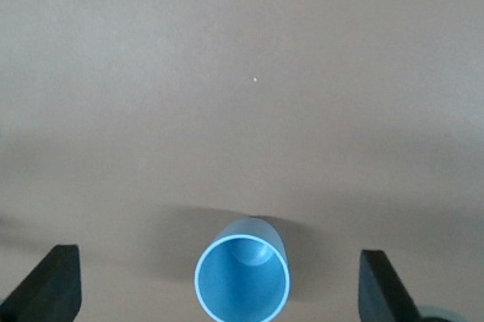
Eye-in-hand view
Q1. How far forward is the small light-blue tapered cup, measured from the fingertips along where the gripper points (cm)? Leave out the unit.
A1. 30.2

